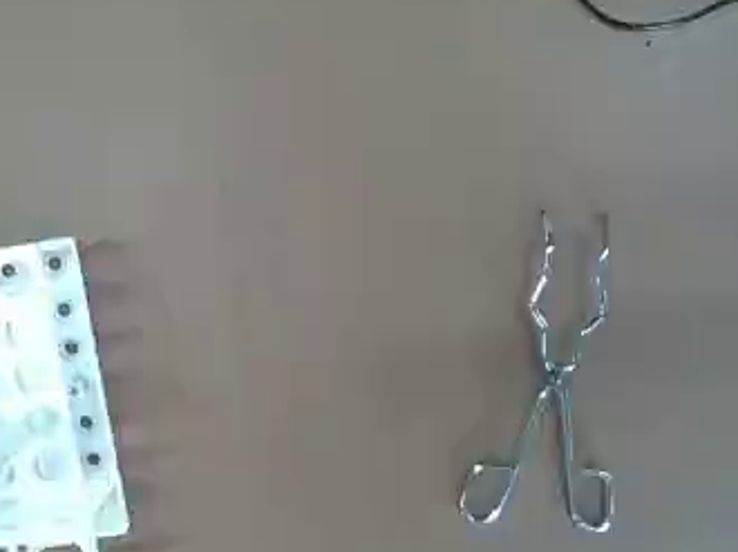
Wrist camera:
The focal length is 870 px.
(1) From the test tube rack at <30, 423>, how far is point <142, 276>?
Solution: Roughly 13.6 centimetres
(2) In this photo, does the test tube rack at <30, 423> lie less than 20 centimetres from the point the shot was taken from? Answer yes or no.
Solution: No
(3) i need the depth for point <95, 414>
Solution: Roughly 59.7 centimetres
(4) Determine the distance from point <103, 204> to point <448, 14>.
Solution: Roughly 26.5 centimetres
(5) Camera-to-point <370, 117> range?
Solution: Roughly 60.2 centimetres
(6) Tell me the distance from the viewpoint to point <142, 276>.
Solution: Roughly 59.8 centimetres
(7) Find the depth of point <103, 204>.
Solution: Roughly 59.1 centimetres
